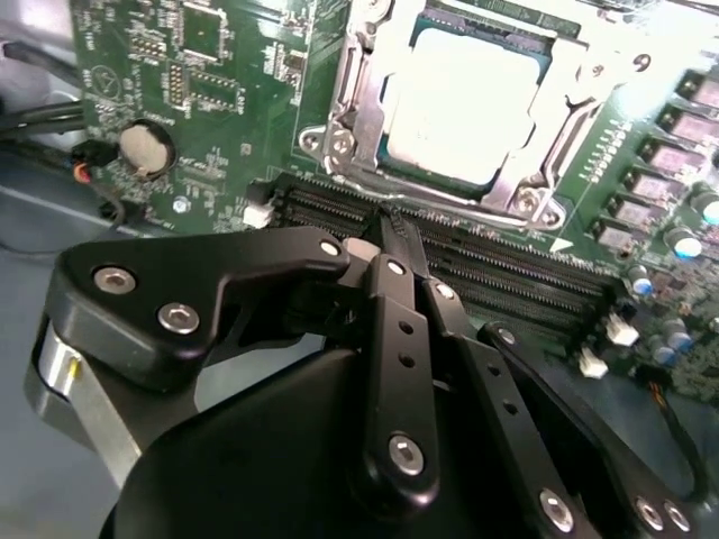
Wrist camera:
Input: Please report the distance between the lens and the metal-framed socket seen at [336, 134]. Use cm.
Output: It's about 15.9 cm away.
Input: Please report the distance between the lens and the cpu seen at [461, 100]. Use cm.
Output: It's about 14.3 cm away.
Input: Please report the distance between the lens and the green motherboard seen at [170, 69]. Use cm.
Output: It's about 16.5 cm away.
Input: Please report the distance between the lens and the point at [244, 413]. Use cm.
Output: It's about 6.8 cm away.
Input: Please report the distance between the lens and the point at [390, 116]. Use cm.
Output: It's about 15.1 cm away.
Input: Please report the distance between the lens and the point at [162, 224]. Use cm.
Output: It's about 20.7 cm away.
